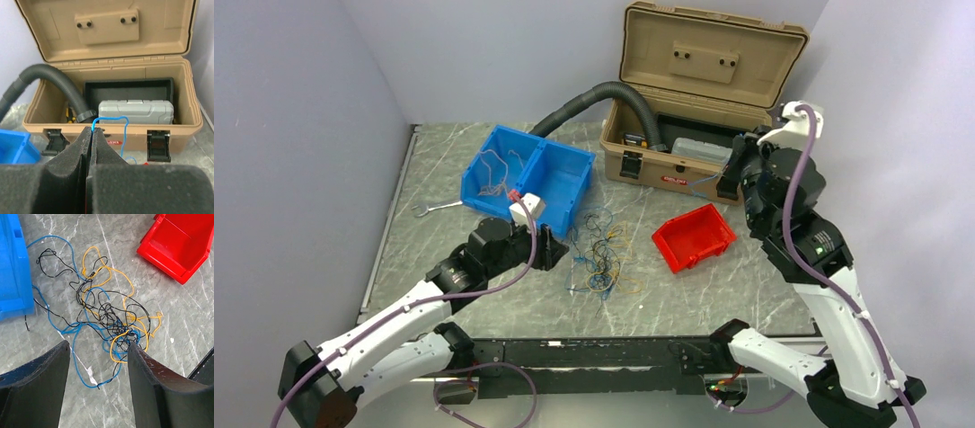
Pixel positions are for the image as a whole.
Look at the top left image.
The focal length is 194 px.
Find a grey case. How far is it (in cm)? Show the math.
Position in the image: (135, 111)
Opposite edges: (98, 112), (173, 112)
Apparent size = 173 - 98 = 75 px
True size ~ 19.5 cm
Distance from the camera = focal length * true size / apparent size = 194 * 19.5 / 75 = 50.4 cm
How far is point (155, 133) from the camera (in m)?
0.45
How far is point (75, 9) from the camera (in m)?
0.52
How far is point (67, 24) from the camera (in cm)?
55.9
